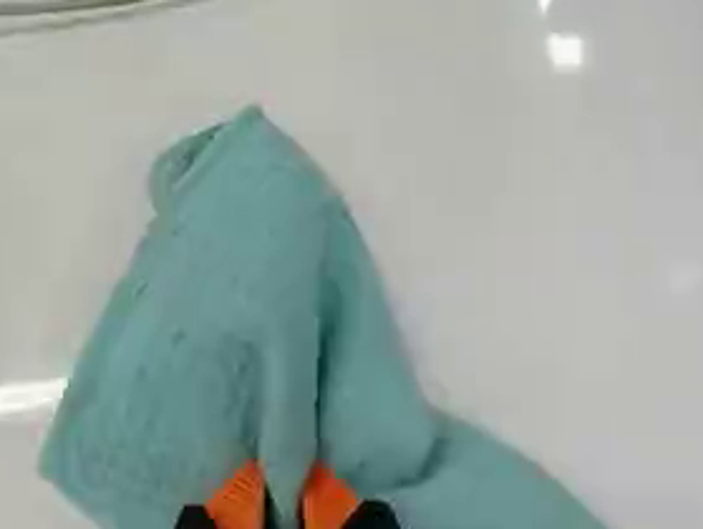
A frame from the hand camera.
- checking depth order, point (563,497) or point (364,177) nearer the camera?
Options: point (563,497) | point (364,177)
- point (563,497)
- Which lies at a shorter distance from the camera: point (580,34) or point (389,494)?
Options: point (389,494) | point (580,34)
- point (389,494)
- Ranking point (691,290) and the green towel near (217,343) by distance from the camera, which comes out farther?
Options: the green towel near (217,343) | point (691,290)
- point (691,290)
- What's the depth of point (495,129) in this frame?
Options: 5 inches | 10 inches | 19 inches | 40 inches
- 10 inches
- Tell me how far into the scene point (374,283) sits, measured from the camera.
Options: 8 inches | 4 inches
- 8 inches
